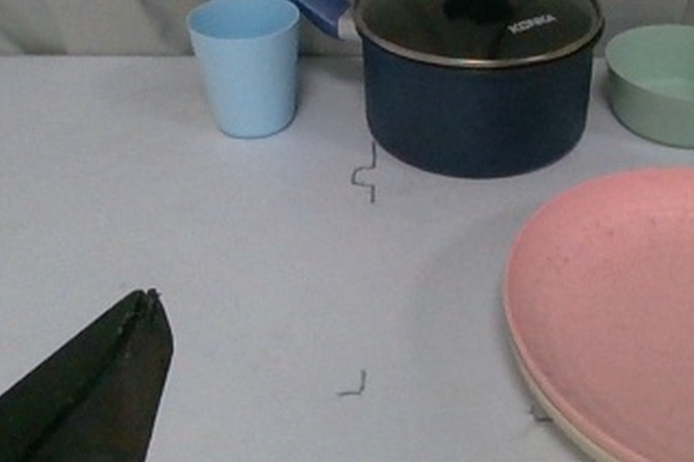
Find the left/right offset of the pink plate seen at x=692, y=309 relative to the tips of the gripper. (Unit: inches) Reply in plain English.
Roughly 5.3 inches to the right for the pink plate.
Determine if the end effector, advanced 20 inches along its pointing direction, would still be short of the pink plate.
No
Does the hand have to go higher or lower in its camera image to point at the pink plate? Reply in plain English.
That's a move down.
